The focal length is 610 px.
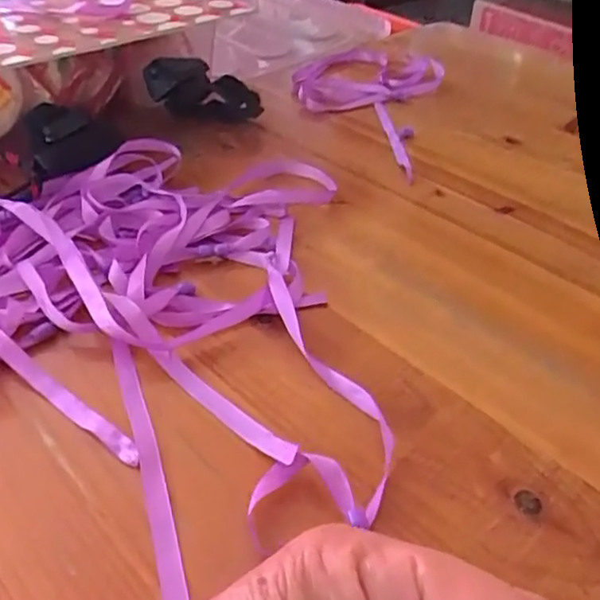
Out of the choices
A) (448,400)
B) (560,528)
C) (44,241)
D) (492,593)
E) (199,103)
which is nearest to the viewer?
(492,593)

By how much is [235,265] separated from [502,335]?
6.74 inches

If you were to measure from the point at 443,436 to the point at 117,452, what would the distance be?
0.154m

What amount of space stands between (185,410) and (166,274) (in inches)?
4.07

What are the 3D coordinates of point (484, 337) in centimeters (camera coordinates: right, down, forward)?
(10.3, 2.1, 34.0)

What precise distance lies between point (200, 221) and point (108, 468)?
0.613 feet

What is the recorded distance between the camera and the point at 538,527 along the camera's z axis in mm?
258

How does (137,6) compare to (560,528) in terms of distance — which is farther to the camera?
(137,6)

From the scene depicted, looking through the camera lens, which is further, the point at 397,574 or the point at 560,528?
the point at 560,528

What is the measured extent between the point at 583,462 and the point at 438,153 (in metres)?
0.306

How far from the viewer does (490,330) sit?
1.131 ft

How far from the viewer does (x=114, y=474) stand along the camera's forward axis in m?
0.278

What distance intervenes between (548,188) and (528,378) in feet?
0.658

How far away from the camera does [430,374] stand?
0.322 m

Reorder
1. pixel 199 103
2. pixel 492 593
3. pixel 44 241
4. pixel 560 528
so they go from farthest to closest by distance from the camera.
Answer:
pixel 199 103 → pixel 44 241 → pixel 560 528 → pixel 492 593

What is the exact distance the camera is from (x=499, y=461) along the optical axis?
10.98 inches

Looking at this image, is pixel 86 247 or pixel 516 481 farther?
pixel 86 247

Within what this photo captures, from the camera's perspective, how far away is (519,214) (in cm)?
44.2

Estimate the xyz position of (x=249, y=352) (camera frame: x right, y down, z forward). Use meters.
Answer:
(-0.028, 0.029, 0.338)

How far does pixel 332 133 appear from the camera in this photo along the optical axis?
0.565 meters

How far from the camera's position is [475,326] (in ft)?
1.136

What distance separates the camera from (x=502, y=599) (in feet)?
0.432

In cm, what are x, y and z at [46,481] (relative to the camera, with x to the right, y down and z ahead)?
(-11.5, 8.2, 27.7)
